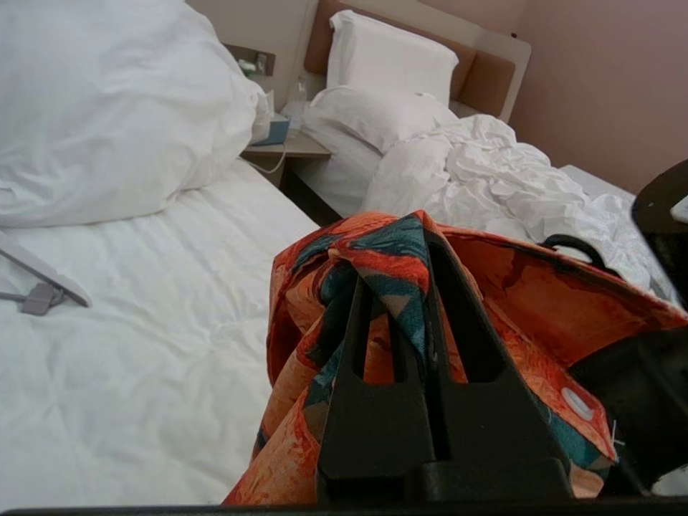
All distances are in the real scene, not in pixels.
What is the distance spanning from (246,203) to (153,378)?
553mm

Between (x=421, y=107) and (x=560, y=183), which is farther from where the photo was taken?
(x=421, y=107)

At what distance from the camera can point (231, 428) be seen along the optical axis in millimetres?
554

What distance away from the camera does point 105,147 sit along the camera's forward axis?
2.704ft

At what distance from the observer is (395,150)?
1.447 metres

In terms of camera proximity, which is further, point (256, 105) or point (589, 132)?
point (589, 132)

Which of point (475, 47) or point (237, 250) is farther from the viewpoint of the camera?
point (475, 47)

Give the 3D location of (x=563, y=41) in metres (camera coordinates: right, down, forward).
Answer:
(1.065, -1.050, 2.212)

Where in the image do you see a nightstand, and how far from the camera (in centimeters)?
(284, 147), 172.5 centimeters

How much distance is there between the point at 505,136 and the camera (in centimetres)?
158.2

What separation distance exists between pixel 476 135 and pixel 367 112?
15.19 inches

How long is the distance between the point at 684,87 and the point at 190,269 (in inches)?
84.11

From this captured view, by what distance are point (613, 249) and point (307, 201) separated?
3.847 ft

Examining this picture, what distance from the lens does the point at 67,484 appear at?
0.455 metres

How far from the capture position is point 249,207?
1058 mm

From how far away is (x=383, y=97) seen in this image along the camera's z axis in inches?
64.21

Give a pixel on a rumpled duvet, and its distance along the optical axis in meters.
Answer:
(492, 173), 1.319 meters

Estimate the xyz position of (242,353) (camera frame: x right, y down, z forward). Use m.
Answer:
(-0.140, 0.133, 0.651)

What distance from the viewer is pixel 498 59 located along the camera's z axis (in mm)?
2199
